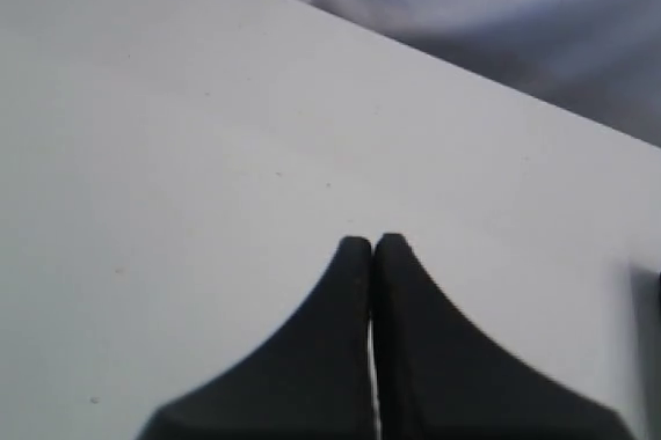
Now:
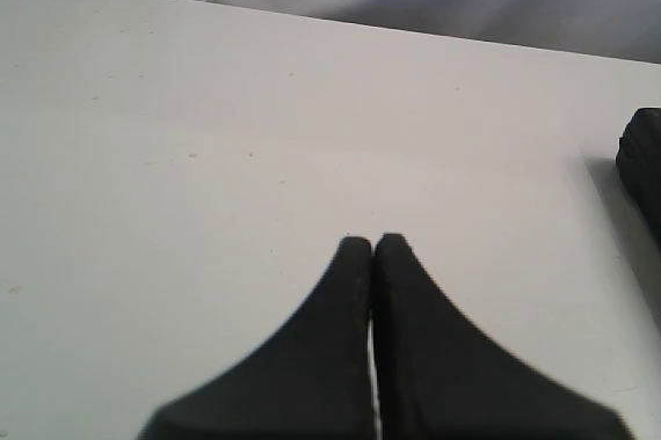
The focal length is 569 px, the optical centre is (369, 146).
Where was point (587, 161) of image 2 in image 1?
[632, 271]
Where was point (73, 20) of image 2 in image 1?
[198, 5]
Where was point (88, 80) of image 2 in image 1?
[201, 73]
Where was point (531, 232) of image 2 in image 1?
[559, 329]
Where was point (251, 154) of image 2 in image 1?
[325, 183]
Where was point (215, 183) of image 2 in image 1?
[289, 206]
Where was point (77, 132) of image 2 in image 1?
[184, 125]
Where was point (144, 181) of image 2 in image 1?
[231, 189]
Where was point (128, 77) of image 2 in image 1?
[235, 77]
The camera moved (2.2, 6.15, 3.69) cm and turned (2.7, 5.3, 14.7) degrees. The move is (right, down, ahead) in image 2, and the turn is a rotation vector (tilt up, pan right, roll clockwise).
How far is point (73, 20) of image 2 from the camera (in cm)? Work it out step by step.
In image 1: (198, 5)
Lens distortion: small
With the camera's turn undone = (198, 5) rotated by (-2.7, -5.3, -14.7) degrees = (113, 84)
Shift in y = 84 - 20 = 64 px
Pixels from centre = 84 - 146 = -62 px
Depth = (focal length * move down - pixels from centre * move ahead) / shift = (569 * 6.15 - (-62) * 3.69) / 64 = (3499.35 - (-228.78)) / 64 = 3728.13 / 64 = 58.3 cm
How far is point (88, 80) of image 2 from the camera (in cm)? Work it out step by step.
In image 1: (201, 73)
Lens distortion: small
With the camera's turn undone = (201, 73) rotated by (-2.7, -5.3, -14.7) degrees = (133, 151)
Shift in y = 151 - 80 = 71 px
Pixels from centre = 151 - 146 = 5 px
Depth = (focal length * move down - pixels from centre * move ahead) / shift = (569 * 6.15 - 5 * 3.69) / 71 = (3499.35 - 18.45) / 71 = 3480.9 / 71 = 49.0 cm
